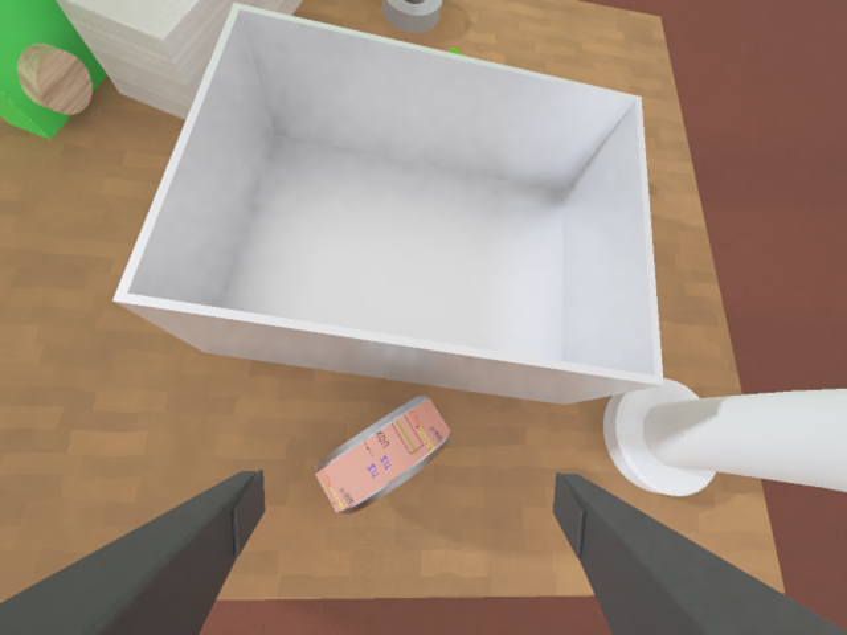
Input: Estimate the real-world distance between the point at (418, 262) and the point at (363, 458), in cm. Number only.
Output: 18.0
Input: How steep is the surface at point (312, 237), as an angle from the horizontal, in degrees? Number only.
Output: 0
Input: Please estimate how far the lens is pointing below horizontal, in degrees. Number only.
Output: 70
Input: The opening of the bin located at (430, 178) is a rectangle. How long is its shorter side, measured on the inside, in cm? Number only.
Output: 20.1
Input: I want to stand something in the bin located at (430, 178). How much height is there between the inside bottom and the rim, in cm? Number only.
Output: 10.9
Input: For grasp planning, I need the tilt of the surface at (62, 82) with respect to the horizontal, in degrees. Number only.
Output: 90
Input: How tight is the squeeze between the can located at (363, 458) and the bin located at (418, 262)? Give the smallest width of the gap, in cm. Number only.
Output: 1.5
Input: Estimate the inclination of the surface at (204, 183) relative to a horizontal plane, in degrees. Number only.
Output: 90
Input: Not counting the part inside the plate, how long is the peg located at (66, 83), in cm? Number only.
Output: 1.5
